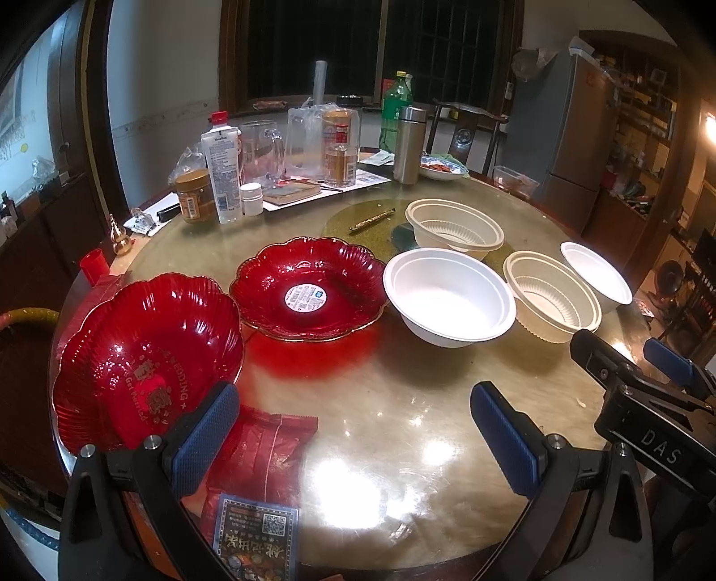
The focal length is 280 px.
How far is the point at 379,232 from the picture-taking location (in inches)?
16.32

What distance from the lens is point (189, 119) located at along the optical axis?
1117mm

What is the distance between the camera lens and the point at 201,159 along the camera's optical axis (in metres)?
0.577

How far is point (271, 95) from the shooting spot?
1247 mm

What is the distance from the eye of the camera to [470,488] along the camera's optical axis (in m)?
0.177

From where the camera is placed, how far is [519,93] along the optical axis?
1154mm

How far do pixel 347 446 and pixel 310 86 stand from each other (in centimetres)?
175.3

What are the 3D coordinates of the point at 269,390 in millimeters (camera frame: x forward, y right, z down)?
(238, -80, 81)

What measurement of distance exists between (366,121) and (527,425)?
1.743 meters

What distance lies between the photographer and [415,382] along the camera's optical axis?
0.837 ft

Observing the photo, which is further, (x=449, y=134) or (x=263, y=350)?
(x=449, y=134)

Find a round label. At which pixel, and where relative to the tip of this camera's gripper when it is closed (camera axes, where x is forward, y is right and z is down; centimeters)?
(309, 293), offset (15.6, -4.8, -4.4)

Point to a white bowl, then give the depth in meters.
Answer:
(450, 297), 0.287 meters

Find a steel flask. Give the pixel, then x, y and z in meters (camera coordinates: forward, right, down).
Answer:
[410, 145], at (0.533, 0.122, -0.348)

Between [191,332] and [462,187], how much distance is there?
2.401ft

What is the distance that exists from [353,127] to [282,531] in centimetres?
63.3

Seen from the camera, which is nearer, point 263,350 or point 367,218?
point 263,350

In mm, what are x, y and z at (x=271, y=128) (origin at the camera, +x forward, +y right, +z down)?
(421, -156, -324)

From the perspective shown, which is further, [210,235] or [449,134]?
[449,134]

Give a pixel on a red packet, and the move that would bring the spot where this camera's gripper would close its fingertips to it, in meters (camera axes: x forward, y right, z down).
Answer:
[255,483], offset (0.026, -0.071, 0.095)

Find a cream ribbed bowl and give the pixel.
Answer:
(553, 297)

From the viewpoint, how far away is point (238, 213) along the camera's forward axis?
0.406 metres
